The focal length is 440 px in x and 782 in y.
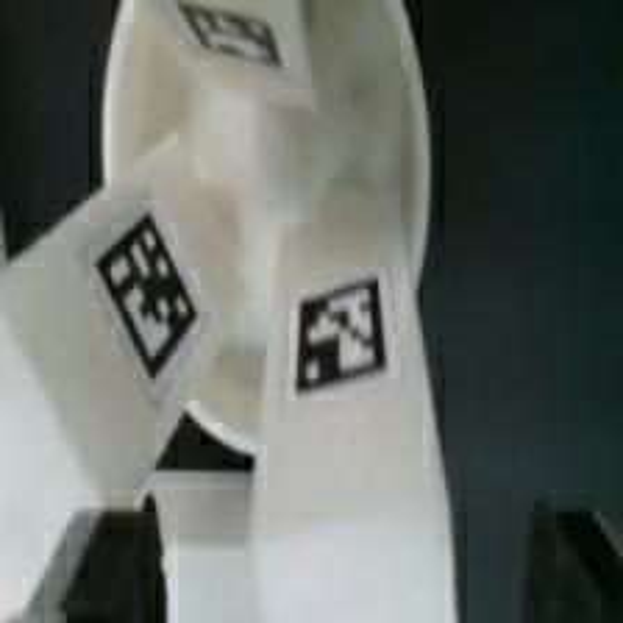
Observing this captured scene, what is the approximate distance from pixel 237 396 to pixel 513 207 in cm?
10.6

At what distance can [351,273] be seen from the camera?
0.362 ft

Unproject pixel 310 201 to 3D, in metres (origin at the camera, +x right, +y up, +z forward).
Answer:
(-0.002, 0.021, 0.154)

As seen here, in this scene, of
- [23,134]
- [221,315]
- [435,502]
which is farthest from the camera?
[23,134]

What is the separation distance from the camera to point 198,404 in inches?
5.81

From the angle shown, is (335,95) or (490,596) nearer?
(335,95)

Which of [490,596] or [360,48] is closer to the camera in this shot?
[360,48]

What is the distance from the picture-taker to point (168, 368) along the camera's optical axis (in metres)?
0.108

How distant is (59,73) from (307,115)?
0.315 feet

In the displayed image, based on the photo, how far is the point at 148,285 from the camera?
0.110 m

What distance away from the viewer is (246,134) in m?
0.152

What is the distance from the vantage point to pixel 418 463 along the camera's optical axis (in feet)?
0.252

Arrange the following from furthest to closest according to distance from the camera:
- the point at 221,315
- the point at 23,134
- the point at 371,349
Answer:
the point at 23,134 > the point at 221,315 > the point at 371,349

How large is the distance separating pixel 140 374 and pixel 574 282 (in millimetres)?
146

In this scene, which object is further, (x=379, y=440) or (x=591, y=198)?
(x=591, y=198)

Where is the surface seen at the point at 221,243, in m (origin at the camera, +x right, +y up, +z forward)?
(-0.029, 0.011, 0.135)

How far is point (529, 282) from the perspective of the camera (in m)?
0.160

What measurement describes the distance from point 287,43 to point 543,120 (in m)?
0.102

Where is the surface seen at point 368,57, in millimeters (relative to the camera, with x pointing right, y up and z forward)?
(17, 46, 143)

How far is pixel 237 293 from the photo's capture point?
134mm

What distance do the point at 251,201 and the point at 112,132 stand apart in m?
0.046

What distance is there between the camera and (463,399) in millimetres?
171

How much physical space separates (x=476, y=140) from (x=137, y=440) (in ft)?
0.399
